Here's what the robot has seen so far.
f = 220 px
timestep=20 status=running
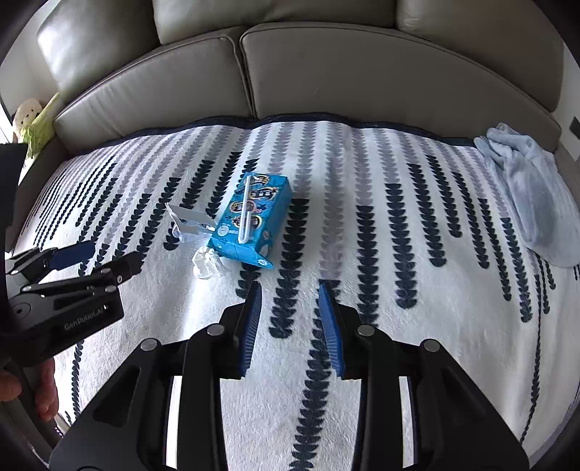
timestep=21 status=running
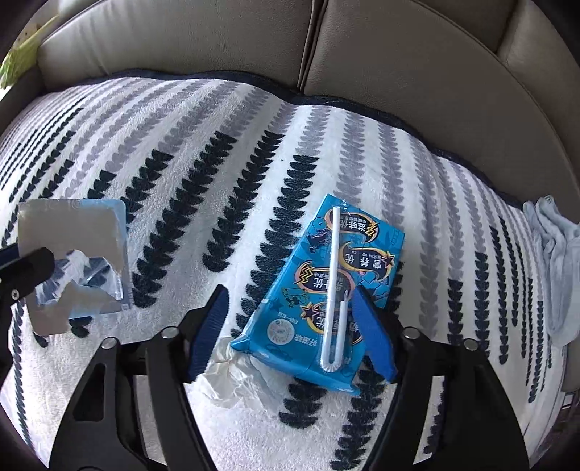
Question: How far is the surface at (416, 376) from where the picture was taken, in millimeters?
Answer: approximately 51 millimetres

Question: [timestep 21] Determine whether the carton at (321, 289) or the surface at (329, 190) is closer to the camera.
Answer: the carton at (321, 289)

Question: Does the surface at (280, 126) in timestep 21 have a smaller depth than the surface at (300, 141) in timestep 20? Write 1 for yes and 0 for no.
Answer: 1

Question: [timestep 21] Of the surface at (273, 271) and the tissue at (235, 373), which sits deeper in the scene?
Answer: the surface at (273, 271)

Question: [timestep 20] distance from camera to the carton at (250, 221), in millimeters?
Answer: approximately 254 millimetres

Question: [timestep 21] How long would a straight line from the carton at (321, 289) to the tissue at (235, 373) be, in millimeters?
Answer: approximately 69 millimetres

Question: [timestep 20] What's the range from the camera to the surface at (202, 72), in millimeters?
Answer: approximately 361 millimetres

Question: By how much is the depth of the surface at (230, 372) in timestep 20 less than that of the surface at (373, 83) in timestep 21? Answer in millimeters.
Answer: 192 millimetres

